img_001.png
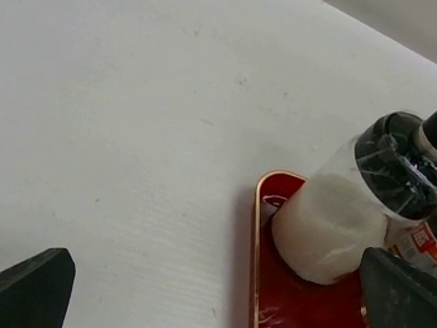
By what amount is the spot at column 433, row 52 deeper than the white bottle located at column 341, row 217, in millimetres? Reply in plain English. Depth difference is 376 millimeters.
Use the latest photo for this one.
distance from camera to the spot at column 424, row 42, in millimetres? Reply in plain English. Close to 644 millimeters.
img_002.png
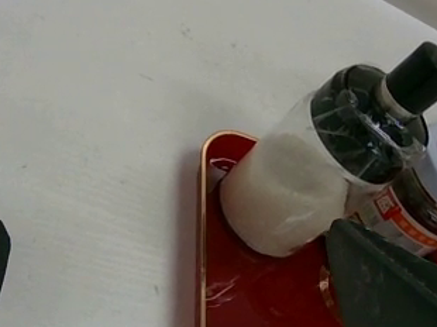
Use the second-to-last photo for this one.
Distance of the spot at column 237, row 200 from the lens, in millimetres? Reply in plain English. 337 millimeters or so.
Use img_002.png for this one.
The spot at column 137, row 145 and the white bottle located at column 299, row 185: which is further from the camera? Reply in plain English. I think the spot at column 137, row 145.
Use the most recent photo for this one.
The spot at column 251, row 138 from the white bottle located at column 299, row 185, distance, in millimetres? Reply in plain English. roughly 75 millimeters
